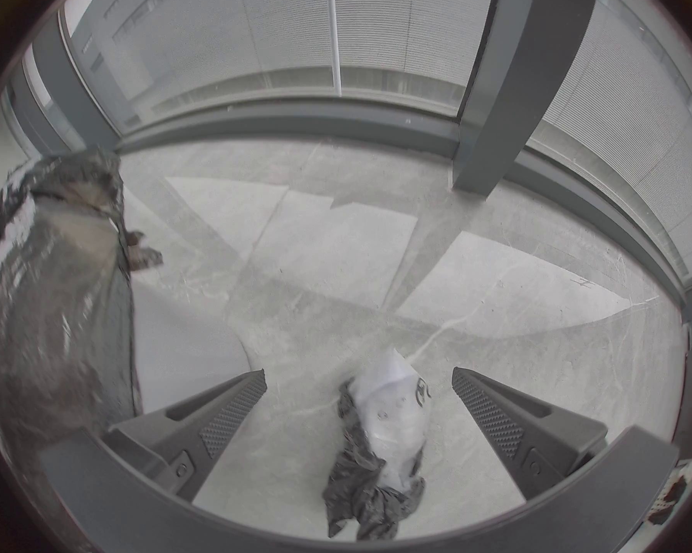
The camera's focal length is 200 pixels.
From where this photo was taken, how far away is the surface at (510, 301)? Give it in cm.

The surface at (510, 301) sits about 22.3cm away.

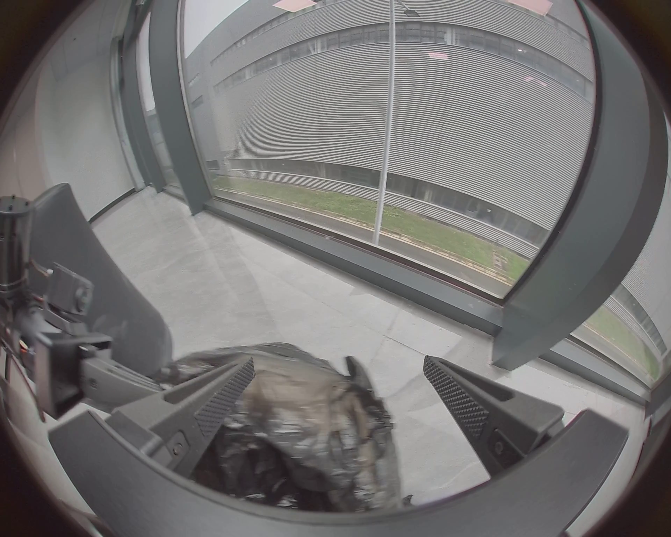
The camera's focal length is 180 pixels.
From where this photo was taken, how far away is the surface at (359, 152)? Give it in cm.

The surface at (359, 152) sits about 38.6cm away.

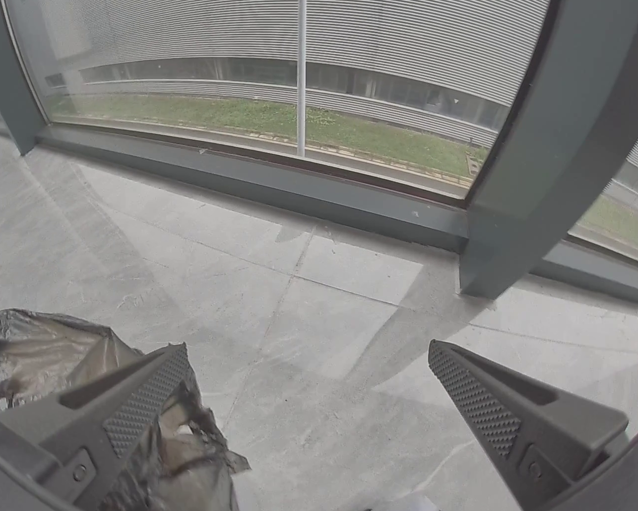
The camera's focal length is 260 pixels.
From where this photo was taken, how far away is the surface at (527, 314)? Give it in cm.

The surface at (527, 314) sits about 36.9cm away.

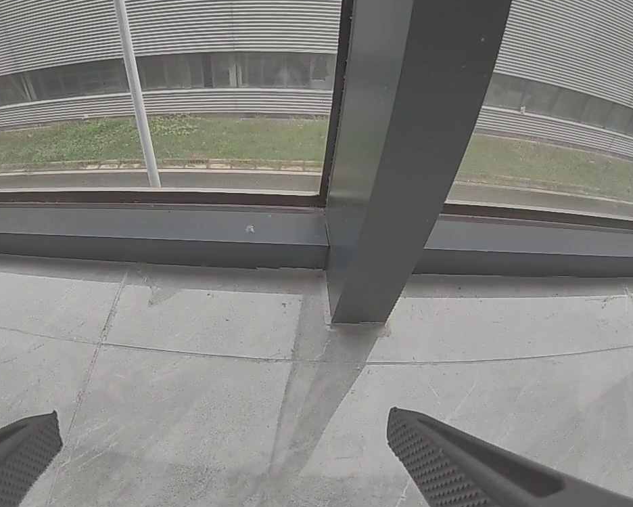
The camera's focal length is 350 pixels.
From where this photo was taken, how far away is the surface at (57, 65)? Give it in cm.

The surface at (57, 65) sits about 30.5cm away.

